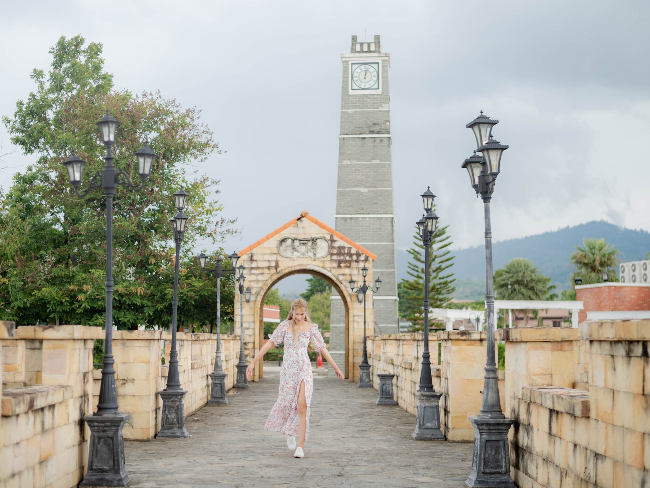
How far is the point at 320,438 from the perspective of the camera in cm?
1102

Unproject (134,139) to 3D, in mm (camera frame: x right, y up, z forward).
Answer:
(-7760, 4266, 31241)

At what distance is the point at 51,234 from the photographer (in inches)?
1191

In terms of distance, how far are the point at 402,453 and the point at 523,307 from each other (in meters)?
35.3

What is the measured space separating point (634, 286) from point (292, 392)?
3866cm

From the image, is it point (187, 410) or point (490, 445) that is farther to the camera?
point (187, 410)

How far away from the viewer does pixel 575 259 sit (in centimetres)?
5836

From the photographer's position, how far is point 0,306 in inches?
999

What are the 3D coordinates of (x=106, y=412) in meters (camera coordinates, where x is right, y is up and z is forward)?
(-2.21, -1.70, 7.74)

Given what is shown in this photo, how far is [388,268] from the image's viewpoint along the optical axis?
4289 centimetres

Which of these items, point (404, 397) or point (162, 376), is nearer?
point (162, 376)

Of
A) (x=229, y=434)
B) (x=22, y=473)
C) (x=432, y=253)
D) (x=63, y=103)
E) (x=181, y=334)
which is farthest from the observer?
(x=432, y=253)

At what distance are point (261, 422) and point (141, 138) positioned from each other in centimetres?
2082

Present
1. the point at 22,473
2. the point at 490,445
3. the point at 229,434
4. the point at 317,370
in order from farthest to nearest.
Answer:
the point at 317,370, the point at 229,434, the point at 490,445, the point at 22,473

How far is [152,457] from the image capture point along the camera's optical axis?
9.12 m

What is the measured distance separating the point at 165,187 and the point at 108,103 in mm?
3991

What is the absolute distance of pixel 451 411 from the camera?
10803 millimetres

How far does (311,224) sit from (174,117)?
7739mm

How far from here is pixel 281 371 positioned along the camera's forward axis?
31.5 ft

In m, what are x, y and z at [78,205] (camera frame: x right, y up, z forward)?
(-9.76, 1.51, 30.28)

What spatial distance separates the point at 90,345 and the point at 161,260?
23.7m

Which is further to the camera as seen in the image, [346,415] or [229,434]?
[346,415]

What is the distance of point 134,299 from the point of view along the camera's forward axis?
28489mm
